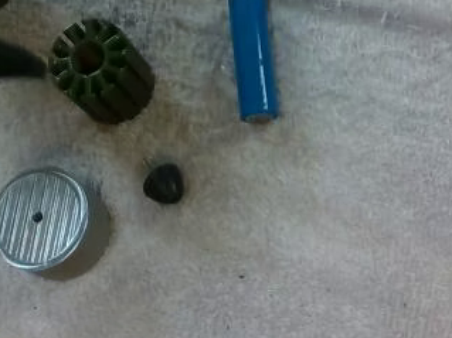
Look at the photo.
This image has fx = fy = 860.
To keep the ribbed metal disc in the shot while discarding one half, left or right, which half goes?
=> right
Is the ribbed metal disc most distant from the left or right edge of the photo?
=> right
